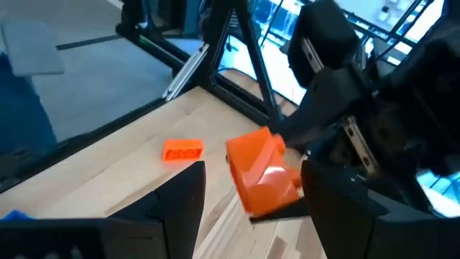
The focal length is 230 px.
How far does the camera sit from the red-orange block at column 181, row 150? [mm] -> 384
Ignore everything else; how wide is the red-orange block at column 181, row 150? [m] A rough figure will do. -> 0.04
